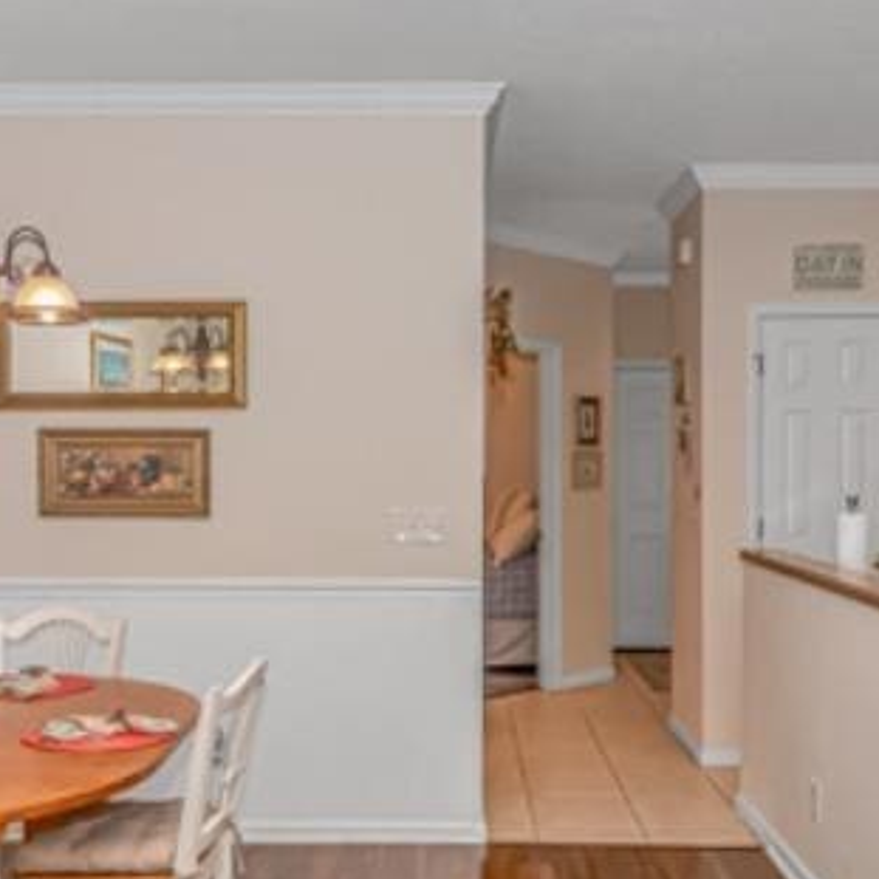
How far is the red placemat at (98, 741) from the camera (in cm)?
262.3
